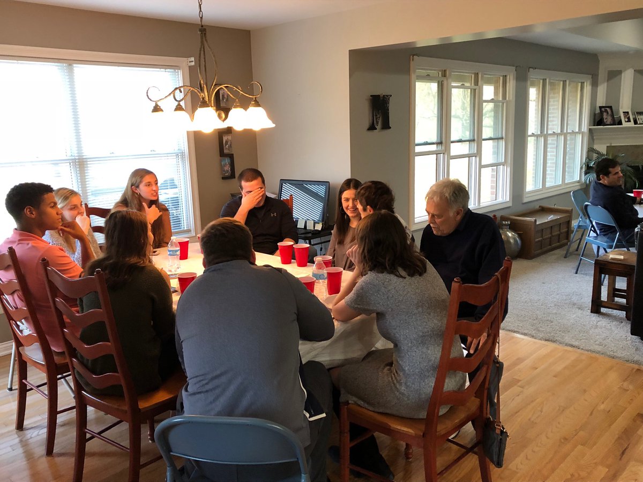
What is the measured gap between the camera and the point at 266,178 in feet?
17.0

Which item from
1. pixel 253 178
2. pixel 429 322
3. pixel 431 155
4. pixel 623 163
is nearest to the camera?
pixel 429 322

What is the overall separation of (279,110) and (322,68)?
0.62 meters

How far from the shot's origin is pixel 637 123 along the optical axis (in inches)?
308

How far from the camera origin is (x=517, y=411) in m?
2.83

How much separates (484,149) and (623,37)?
2.26 metres

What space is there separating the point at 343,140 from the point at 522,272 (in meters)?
2.49

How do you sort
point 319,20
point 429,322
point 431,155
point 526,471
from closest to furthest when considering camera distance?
point 429,322
point 526,471
point 319,20
point 431,155

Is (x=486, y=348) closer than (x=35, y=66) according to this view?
Yes

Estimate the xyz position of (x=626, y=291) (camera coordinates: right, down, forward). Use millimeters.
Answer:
(2459, 404, 4289)

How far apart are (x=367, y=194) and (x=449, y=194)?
19.1 inches

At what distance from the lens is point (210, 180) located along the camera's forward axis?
486cm

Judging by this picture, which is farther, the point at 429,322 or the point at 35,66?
the point at 35,66

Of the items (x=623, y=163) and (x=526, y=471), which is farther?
(x=623, y=163)

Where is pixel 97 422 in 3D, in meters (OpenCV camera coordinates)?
(-1.20, 0.97, 2.85)

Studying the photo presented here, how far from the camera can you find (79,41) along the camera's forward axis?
3879mm

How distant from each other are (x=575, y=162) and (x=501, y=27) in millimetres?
5547

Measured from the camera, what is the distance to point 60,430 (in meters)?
2.76

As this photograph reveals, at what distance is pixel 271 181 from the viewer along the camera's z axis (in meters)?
5.16

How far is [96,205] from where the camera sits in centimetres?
417

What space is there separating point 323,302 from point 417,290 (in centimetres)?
54

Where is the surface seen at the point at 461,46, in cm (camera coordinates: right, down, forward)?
(149, -206, 563)

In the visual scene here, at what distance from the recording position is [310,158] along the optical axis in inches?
187
